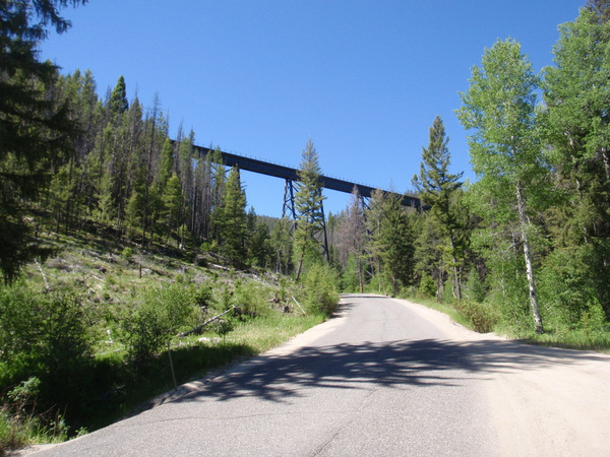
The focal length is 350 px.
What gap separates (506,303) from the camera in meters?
12.1

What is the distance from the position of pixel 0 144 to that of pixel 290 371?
7.02 m

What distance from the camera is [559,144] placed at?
619 inches

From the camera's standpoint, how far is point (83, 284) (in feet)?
51.6

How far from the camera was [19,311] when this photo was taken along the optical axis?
7.12m

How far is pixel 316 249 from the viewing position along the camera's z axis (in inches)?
1304

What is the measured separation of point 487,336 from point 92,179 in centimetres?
4135

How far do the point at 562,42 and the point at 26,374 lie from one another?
22.9 m

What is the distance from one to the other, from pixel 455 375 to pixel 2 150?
932 centimetres

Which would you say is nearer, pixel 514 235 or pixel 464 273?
pixel 514 235

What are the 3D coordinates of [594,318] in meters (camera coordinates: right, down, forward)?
(9.58, 2.98, 11.52)

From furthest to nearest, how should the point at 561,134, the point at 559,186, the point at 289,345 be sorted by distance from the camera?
the point at 559,186
the point at 561,134
the point at 289,345

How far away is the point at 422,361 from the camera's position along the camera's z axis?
24.4 ft

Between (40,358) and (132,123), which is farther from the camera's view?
(132,123)

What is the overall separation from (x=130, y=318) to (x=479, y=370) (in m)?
7.58

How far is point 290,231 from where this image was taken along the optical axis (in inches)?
1754

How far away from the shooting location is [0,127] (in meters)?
6.65

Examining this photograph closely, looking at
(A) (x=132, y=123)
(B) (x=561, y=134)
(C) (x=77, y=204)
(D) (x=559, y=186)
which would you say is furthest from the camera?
(A) (x=132, y=123)

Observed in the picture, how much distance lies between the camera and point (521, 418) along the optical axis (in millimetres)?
4055

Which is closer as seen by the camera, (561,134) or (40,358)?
(40,358)

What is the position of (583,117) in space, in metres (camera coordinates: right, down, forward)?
(11.50, -4.60, 14.38)

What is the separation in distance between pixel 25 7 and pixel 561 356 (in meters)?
13.3

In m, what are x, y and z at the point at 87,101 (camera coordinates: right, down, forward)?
(-33.12, -19.47, 53.03)
